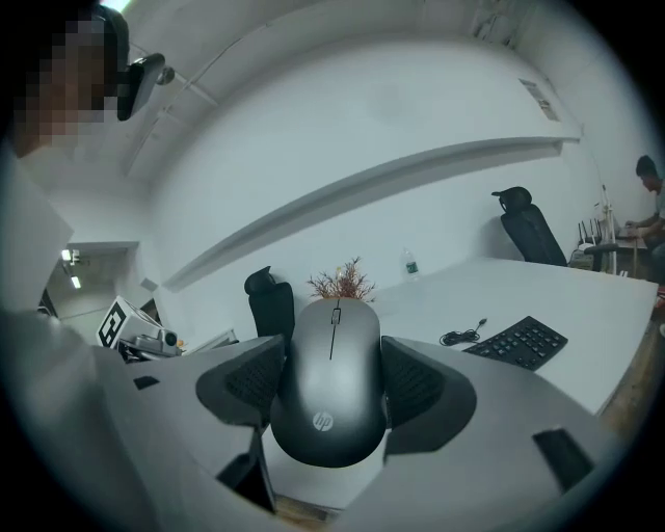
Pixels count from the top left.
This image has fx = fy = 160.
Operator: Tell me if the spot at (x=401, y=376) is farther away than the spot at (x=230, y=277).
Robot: no
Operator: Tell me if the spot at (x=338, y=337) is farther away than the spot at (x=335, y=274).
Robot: no
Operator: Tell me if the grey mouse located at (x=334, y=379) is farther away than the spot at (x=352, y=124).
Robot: no
